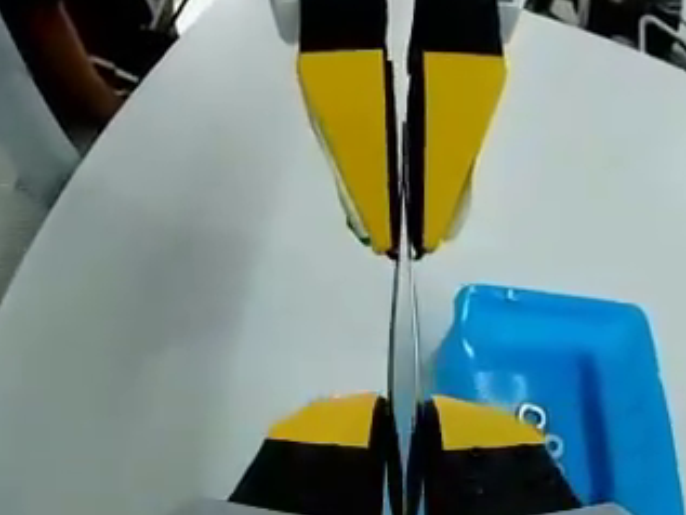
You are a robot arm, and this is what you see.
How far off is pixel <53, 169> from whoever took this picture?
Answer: 29.4 cm from the camera.
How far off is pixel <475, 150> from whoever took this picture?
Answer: 9.7 cm from the camera.
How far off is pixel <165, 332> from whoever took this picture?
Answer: 24.7 cm from the camera.
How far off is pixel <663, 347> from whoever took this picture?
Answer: 27.6 cm from the camera.
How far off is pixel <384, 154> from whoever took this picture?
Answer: 9.8 cm from the camera.
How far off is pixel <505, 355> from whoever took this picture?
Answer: 25.9 cm from the camera.
